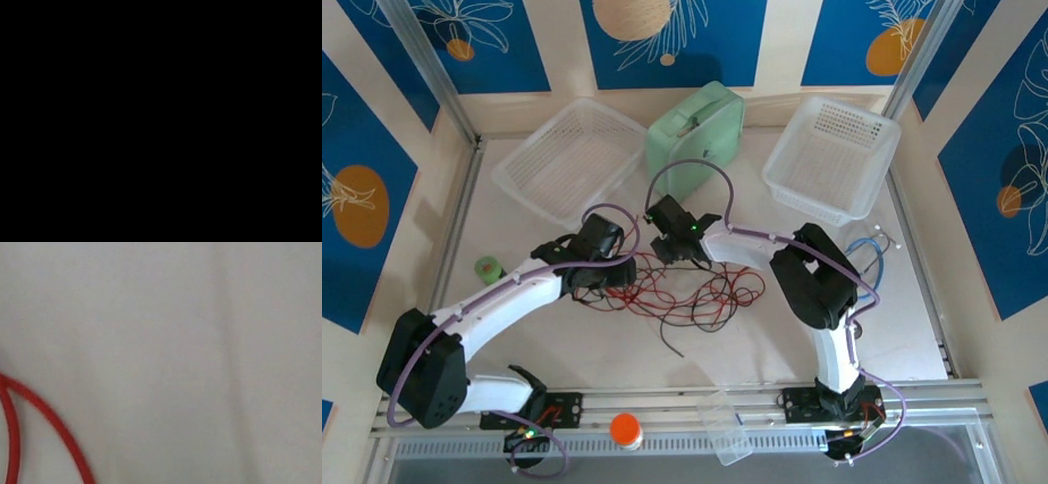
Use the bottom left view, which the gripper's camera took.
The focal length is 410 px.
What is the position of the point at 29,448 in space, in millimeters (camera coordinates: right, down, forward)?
(-40, 26, 130)

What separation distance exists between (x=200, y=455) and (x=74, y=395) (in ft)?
0.143

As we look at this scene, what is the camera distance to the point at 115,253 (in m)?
0.138

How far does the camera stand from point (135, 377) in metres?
0.132

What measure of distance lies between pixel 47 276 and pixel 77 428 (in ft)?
0.163

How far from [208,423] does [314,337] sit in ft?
0.148

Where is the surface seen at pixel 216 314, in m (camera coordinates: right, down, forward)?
(0.018, -0.016, 0.134)

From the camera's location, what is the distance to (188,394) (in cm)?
13.1

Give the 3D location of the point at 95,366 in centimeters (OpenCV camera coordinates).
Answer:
(-2.0, 0.1, 13.3)

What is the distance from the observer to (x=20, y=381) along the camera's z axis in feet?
0.435

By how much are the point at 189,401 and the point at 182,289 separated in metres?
0.036

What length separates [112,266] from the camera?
5.40 inches

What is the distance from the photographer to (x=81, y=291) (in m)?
0.136

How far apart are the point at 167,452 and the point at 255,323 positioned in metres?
0.050

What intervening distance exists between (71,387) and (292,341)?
0.072 meters

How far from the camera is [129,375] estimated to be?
0.132m

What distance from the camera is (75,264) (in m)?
0.137

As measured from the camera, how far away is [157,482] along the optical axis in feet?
0.418
